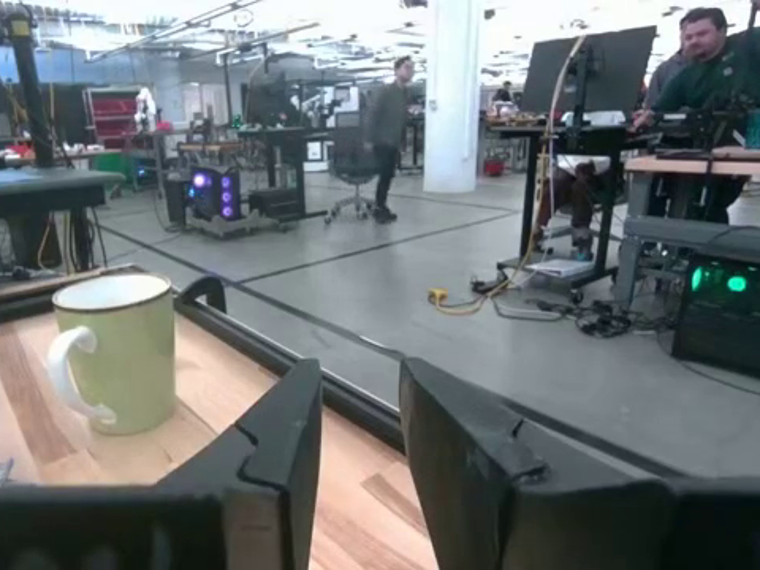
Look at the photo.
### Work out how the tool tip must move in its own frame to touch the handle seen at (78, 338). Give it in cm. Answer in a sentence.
Move the gripper 18.5 cm left, 11.5 cm down and 25.1 cm forward.

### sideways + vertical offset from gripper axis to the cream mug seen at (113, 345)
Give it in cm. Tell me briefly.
Go 16.4 cm left and 12.6 cm down.

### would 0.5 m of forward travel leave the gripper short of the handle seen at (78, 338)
no

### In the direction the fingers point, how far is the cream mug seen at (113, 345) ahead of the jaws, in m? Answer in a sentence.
Projected onto the approach axis, the distance from the fingertips to the cream mug seen at (113, 345) comes to 0.261 m.

